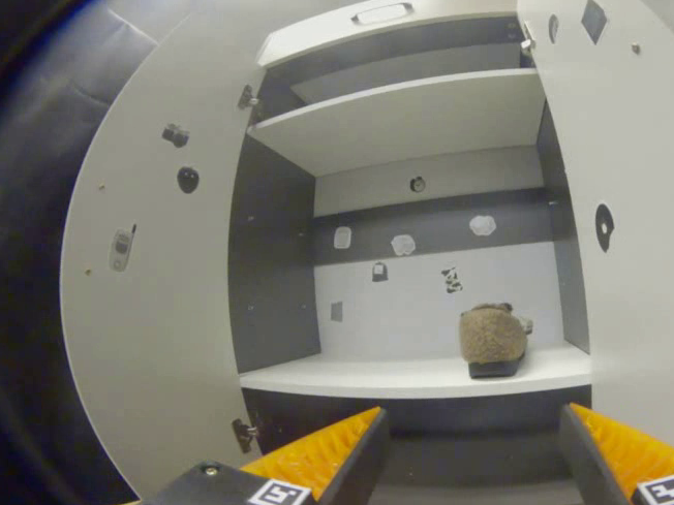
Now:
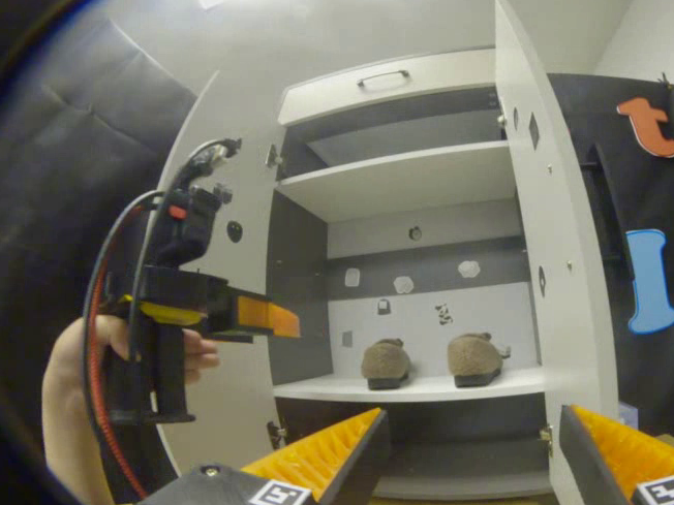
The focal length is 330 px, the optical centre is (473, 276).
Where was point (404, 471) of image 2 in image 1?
[406, 478]
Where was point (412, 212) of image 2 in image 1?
[414, 160]
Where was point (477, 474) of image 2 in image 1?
[496, 484]
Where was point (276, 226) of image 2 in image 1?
[246, 177]
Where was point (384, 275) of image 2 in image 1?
[380, 234]
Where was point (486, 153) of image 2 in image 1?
[505, 81]
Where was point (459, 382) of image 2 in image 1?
[475, 371]
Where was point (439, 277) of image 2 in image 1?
[447, 235]
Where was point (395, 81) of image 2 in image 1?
[395, 12]
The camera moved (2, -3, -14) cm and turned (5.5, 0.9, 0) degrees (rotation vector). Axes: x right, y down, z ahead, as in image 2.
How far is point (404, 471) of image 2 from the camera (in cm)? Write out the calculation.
In image 1: (406, 478)
Lens distortion: too large to triangulate
Depth: about 50.2 cm
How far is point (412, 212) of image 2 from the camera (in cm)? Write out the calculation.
In image 1: (414, 160)
Lens distortion: too large to triangulate
Depth: about 82.3 cm
